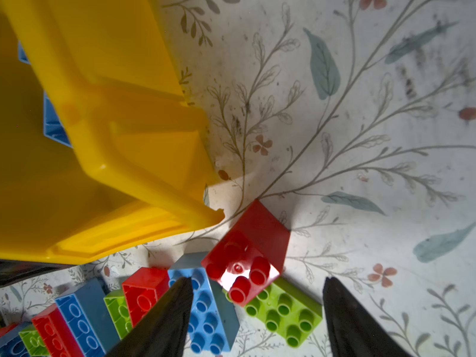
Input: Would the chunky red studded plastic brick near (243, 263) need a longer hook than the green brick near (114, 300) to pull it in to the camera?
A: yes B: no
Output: B
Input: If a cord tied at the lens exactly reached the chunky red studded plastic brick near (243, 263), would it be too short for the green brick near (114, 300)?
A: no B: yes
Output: B
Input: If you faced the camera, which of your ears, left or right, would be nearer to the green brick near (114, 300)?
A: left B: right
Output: B
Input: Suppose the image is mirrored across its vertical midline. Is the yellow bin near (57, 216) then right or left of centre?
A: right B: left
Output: A
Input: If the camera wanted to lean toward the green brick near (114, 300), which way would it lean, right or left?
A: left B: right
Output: A
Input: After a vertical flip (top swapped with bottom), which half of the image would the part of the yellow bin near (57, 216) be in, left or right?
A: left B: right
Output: A
